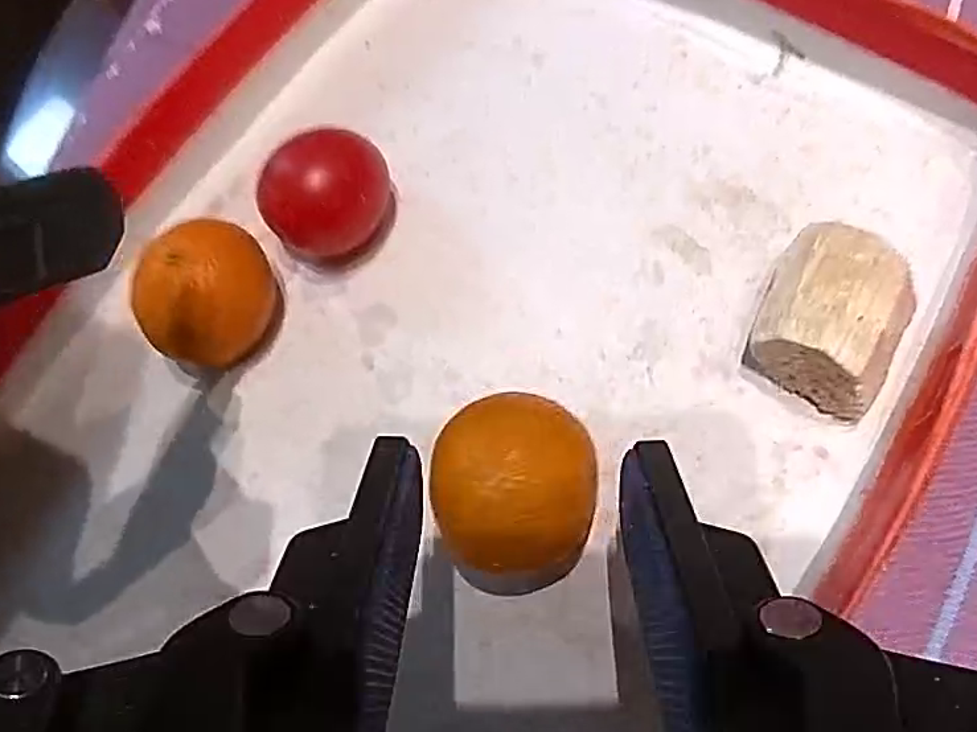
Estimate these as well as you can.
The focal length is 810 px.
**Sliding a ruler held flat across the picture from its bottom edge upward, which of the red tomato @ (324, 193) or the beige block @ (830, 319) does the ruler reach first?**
the beige block

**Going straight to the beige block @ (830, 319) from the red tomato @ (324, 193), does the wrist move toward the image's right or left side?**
right

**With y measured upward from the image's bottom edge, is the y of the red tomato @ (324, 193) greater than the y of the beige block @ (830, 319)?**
yes

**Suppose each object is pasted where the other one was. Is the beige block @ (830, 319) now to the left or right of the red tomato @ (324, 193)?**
left

